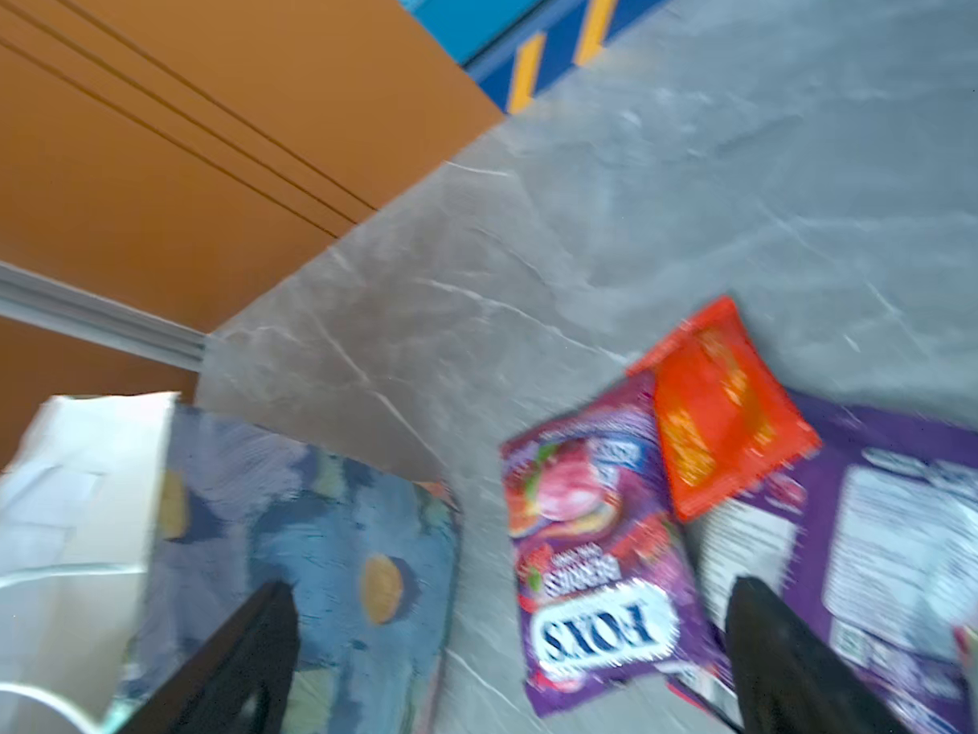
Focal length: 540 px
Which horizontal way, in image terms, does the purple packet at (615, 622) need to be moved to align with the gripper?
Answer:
left
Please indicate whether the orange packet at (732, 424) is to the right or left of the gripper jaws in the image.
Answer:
right
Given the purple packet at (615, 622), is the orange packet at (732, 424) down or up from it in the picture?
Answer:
up
